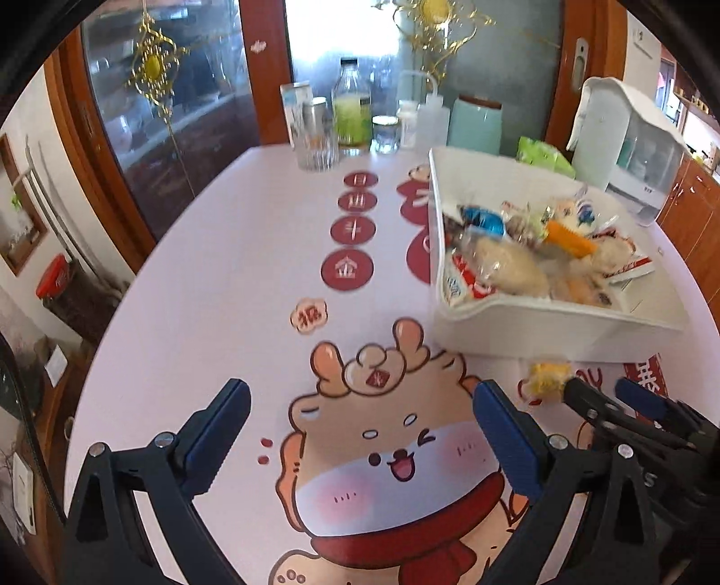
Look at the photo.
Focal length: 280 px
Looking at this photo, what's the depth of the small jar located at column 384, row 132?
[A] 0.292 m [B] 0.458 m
B

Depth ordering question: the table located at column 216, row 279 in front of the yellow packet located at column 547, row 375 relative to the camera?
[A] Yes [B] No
B

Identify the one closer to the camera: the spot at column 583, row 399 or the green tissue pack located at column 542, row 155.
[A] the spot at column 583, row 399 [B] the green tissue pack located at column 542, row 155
A

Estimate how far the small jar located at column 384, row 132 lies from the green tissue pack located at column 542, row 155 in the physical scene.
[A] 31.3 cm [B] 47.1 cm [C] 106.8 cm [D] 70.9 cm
A

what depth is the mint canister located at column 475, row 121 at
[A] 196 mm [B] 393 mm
B

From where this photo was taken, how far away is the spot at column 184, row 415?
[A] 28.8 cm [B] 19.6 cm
B

